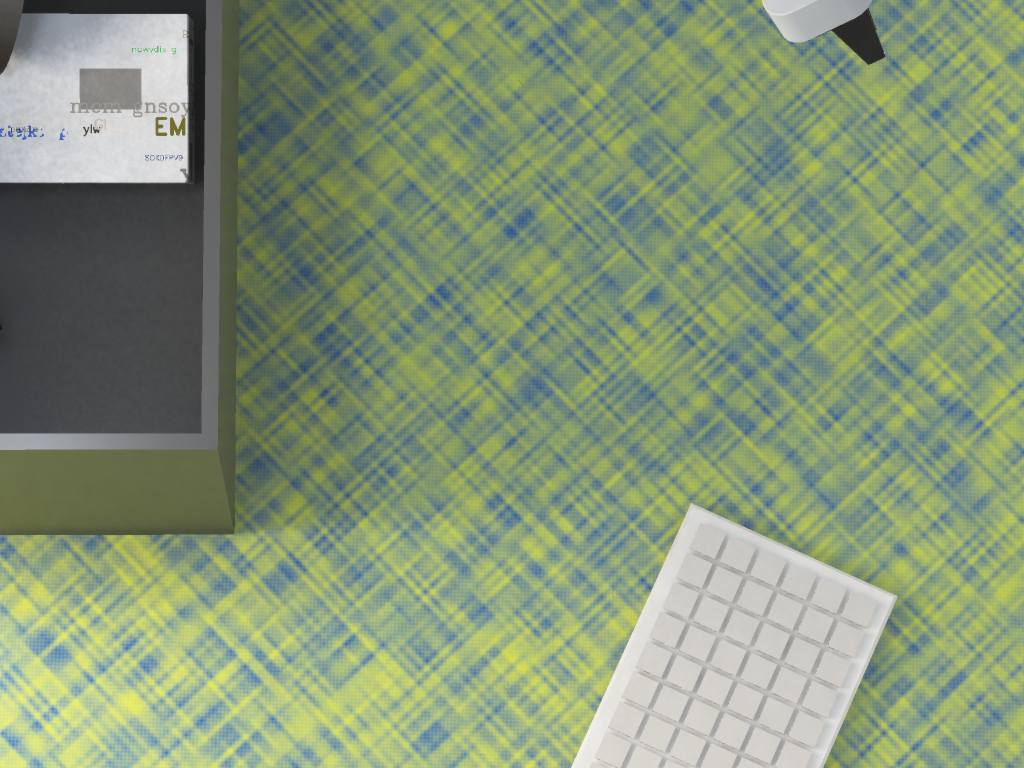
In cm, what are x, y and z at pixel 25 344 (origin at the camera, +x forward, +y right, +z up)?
(207.6, -28.3, 2.3)

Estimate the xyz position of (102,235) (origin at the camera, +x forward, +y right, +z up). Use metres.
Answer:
(2.094, -0.240, 0.087)

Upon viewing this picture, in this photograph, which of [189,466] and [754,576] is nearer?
[189,466]

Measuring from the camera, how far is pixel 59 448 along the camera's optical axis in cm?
184.0

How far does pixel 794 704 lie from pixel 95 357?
0.45 m

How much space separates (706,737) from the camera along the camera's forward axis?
2024mm

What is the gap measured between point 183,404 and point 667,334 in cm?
28.6

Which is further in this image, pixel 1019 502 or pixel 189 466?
pixel 1019 502

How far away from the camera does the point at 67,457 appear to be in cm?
185.8

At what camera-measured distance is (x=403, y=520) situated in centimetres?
206.2

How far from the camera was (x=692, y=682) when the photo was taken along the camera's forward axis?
2.03 meters

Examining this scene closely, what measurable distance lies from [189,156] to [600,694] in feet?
1.27

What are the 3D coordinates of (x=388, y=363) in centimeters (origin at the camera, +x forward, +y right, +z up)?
(208.4, -7.2, 1.2)

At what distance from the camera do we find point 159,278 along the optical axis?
6.853 ft

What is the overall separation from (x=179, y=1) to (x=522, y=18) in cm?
20.5

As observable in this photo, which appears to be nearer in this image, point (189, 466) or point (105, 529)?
point (189, 466)

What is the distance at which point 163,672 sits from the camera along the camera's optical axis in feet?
6.68

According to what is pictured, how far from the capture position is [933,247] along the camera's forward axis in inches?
83.20

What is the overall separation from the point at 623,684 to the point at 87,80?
1.511 feet

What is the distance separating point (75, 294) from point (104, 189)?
0.217 ft

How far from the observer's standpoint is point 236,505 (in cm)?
206.1
